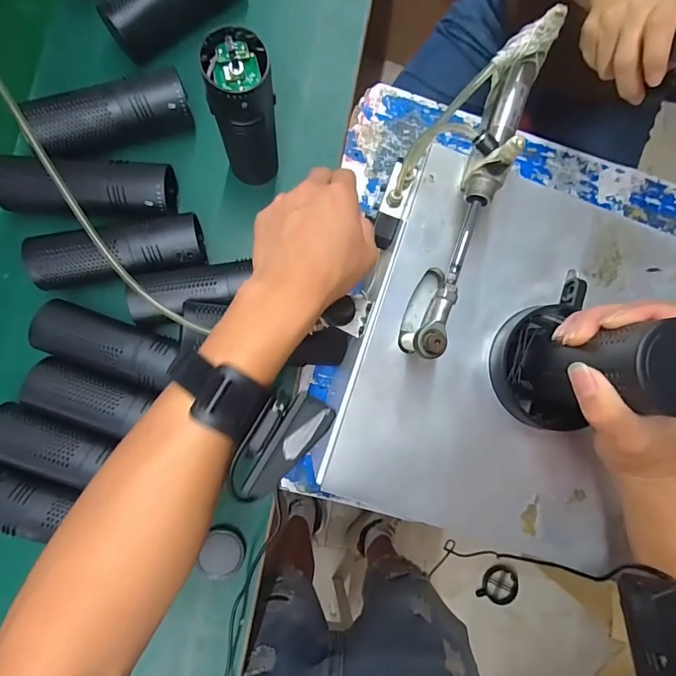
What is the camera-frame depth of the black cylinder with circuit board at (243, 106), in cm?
40.0
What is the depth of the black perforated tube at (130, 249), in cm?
42.9
